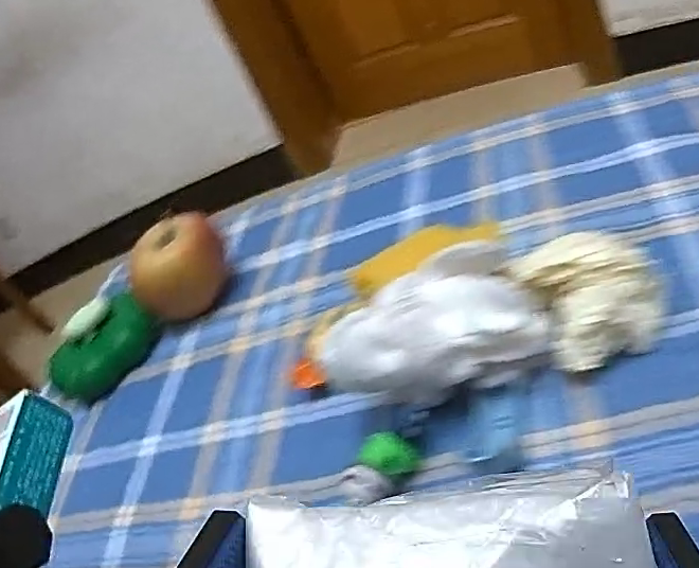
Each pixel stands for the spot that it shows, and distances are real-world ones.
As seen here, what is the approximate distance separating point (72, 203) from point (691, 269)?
7.114 ft

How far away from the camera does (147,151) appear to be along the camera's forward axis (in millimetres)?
1977

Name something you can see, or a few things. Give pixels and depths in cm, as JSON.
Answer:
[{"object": "green bottle cap", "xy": [389, 453], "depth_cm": 24.7}]

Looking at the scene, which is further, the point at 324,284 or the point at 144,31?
the point at 144,31

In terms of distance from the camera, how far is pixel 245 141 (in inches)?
76.26

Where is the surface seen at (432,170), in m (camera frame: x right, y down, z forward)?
(0.057, -0.080, 0.454)

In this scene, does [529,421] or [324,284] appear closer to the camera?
[529,421]

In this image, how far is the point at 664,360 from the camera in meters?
0.242

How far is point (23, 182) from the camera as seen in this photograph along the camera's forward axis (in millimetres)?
2066

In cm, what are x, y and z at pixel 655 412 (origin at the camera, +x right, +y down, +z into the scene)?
(11.6, 4.8, 22.6)

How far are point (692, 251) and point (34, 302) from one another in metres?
2.444

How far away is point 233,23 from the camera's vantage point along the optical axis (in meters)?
1.709

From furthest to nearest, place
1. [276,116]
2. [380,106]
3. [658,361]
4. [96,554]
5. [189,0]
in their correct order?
[380,106]
[276,116]
[189,0]
[96,554]
[658,361]

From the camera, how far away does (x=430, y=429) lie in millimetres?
271

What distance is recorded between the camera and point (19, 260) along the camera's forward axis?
2.277 m

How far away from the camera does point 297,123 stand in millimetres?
1907

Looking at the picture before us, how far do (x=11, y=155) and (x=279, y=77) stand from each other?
3.191 ft

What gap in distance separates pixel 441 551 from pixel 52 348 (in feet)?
6.715
